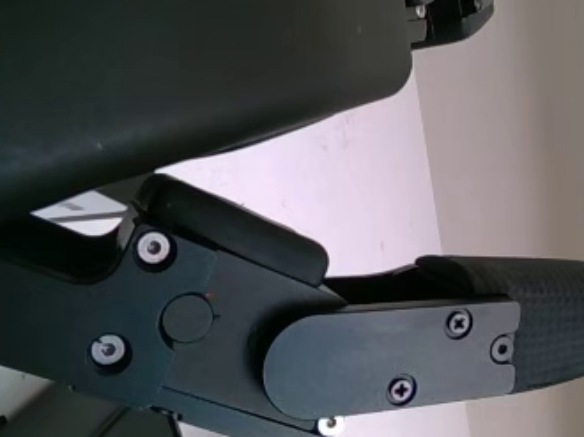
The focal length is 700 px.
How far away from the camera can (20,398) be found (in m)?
0.213

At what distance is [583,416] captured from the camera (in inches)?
26.43

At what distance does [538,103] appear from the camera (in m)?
0.568

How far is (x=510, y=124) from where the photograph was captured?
58.5 cm

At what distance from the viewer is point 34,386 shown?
0.219 meters

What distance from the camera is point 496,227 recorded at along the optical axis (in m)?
0.628

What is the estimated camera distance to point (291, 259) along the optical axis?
0.085 meters

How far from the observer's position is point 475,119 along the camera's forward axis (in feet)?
1.957

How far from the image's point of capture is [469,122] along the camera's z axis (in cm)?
59.9
